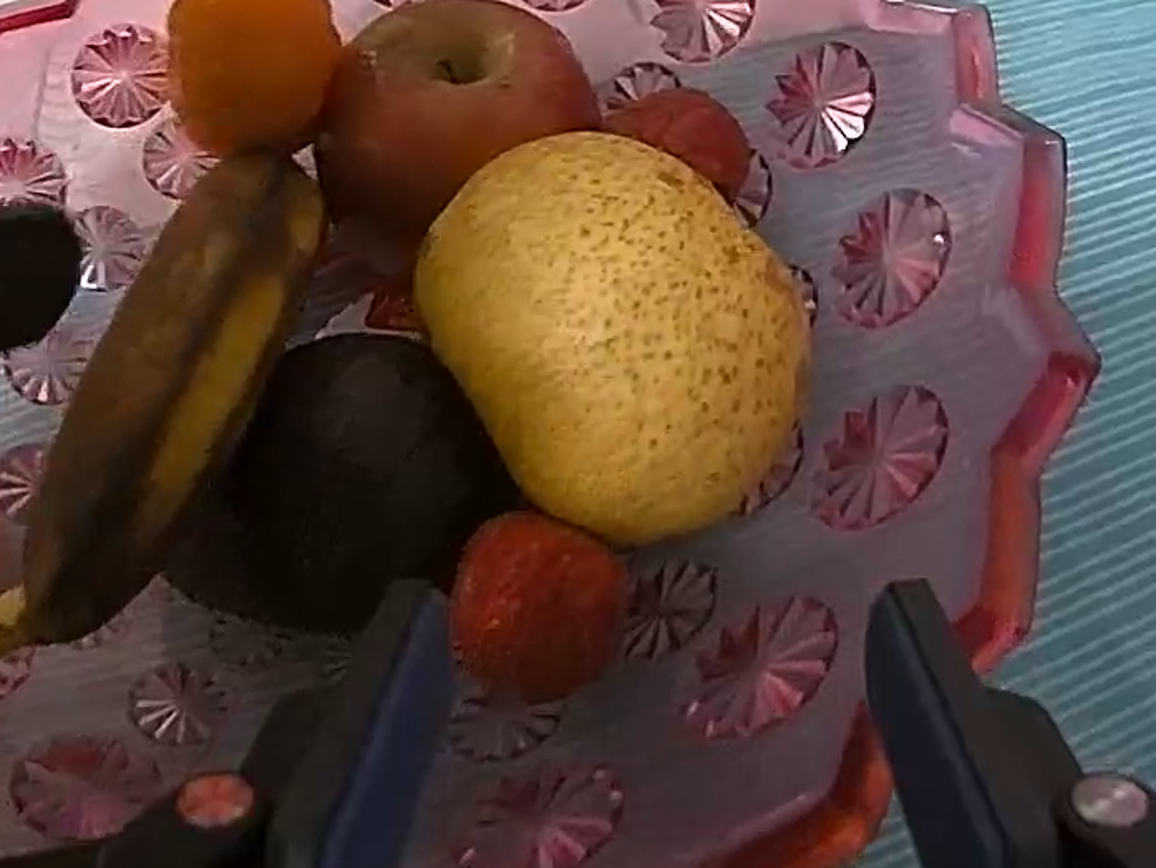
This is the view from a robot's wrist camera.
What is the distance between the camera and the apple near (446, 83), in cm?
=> about 20.4 cm
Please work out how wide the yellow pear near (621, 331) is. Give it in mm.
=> about 54 mm
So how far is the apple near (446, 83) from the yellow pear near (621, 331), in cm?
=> about 8.2 cm
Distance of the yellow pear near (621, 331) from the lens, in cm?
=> about 15.4 cm
